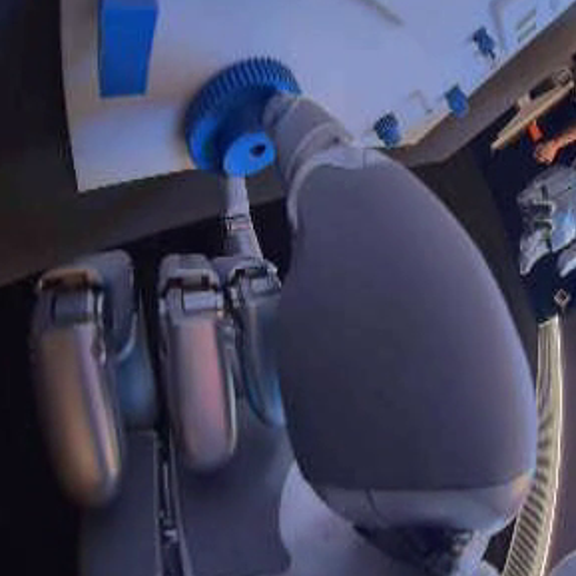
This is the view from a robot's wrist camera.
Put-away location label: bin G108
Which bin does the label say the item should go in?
The item should go in bin G108.
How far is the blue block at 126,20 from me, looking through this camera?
~3.7 cm
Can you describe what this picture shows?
A grey robotic hand holds a blue toothed gear by the edge of a white board with other blue parts on it, against a dark background.
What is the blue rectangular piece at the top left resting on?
It is on the white board.
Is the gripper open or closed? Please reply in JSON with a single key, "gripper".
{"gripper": "closed"}
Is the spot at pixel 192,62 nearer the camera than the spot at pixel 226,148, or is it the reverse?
The spot at pixel 192,62
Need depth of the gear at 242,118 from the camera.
~10.4 cm
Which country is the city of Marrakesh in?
Morocco
